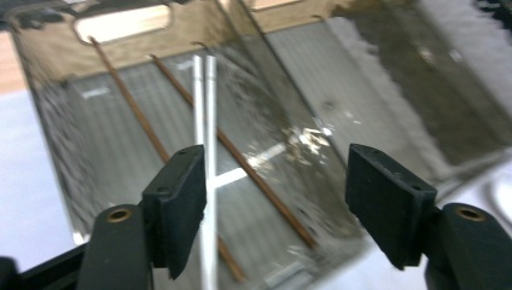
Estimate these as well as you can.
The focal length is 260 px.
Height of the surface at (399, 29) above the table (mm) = 57
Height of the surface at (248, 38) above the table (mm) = 66
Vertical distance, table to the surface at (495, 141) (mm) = 76
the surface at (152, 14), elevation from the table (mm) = 47
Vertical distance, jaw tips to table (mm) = 138
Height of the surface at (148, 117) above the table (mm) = 0
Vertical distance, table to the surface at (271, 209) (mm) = 0
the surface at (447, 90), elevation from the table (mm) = 64
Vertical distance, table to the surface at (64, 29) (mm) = 50
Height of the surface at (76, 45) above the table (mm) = 33
